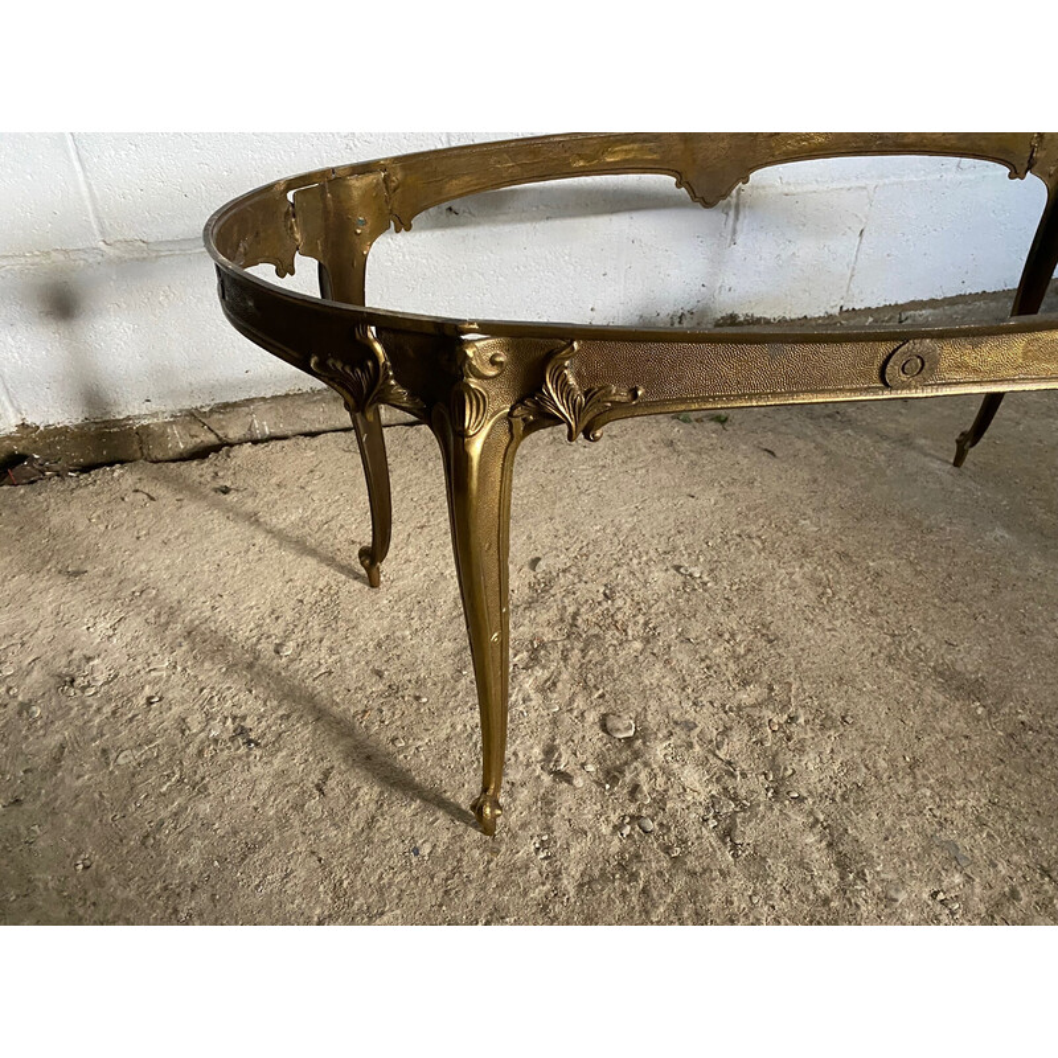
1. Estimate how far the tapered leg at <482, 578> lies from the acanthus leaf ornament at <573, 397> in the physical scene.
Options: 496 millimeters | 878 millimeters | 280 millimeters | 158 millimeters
158 millimeters
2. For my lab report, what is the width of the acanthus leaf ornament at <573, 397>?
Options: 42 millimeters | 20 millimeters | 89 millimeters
89 millimeters
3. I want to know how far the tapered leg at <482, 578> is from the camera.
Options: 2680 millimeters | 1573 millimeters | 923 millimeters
923 millimeters
